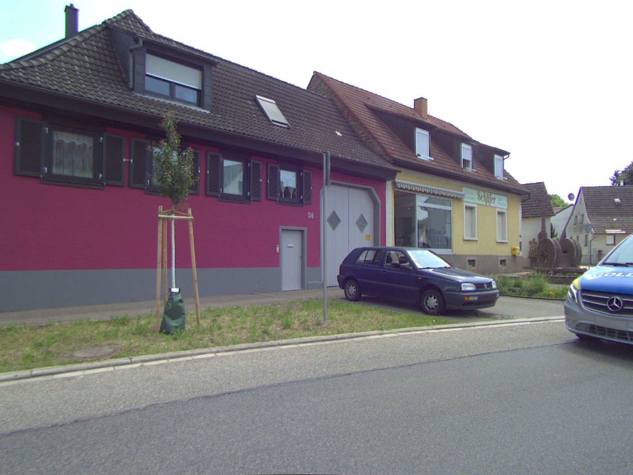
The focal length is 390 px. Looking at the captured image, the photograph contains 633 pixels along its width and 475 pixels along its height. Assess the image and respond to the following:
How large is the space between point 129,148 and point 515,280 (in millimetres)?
11860

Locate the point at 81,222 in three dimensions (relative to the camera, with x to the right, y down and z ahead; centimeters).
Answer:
(-543, -33, 874)

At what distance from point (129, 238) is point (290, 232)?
17.1ft

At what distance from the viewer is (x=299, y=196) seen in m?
13.1

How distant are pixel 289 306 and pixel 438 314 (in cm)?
307

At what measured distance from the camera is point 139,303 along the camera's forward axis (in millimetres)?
8474

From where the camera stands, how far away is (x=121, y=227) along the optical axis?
931 centimetres

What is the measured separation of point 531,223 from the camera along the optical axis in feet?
104

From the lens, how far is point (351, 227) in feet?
49.7

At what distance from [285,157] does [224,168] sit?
7.09ft

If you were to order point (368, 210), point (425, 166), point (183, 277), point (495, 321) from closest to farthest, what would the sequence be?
point (495, 321)
point (183, 277)
point (368, 210)
point (425, 166)

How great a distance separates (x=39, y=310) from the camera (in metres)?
7.28

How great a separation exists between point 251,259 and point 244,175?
2.45 meters

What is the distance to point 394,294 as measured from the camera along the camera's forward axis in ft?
30.5

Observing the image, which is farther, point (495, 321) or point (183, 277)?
point (183, 277)

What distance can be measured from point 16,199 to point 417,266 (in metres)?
8.77

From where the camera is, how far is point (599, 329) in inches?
275

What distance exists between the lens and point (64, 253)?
8496 millimetres

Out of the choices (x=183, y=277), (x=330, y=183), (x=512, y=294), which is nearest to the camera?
(x=183, y=277)

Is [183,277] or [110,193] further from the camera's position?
[183,277]

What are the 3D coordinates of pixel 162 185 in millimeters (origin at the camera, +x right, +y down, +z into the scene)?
(-2576, -840, 6398)

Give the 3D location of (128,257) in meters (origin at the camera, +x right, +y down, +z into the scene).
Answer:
(-4.65, 0.48, 9.43)

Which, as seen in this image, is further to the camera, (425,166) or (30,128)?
(425,166)
